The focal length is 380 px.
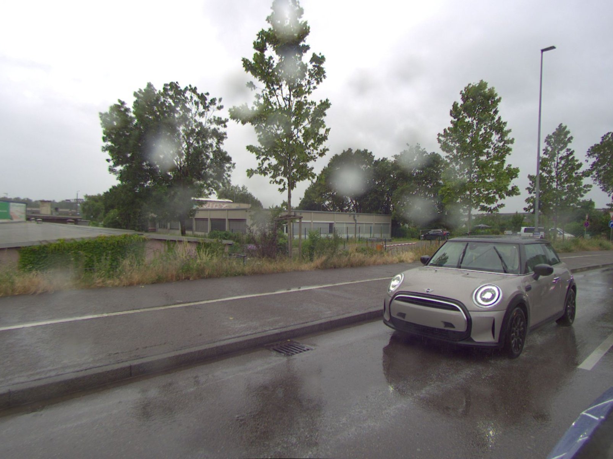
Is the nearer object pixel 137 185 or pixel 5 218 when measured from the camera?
pixel 137 185

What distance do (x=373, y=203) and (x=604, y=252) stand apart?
47.0 metres

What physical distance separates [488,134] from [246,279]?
57.0ft

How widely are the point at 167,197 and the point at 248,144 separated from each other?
1950 cm

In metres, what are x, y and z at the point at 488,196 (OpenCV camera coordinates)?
(8.97, -1.57, 19.23)

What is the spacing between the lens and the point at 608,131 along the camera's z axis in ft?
161

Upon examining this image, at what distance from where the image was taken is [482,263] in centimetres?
566

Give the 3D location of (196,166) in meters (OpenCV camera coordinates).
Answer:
(-10.06, -5.55, 34.31)

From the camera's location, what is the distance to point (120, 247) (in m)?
18.3

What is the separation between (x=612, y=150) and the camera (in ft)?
173

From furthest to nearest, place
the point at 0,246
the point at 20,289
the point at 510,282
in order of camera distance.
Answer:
the point at 0,246
the point at 20,289
the point at 510,282

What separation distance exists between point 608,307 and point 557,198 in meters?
23.4

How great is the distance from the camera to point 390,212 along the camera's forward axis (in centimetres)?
7191

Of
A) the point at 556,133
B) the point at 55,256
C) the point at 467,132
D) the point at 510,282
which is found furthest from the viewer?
the point at 556,133

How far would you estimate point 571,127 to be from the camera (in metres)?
27.1

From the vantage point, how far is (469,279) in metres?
4.92

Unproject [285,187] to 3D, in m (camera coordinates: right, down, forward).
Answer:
(-0.73, -1.38, 12.86)

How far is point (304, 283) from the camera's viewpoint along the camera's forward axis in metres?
8.71

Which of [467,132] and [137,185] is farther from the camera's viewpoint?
[137,185]

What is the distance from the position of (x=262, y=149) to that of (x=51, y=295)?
818 centimetres

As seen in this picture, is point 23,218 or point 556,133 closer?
point 556,133

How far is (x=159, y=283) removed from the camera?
7.92 meters

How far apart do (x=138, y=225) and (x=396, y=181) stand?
43242mm
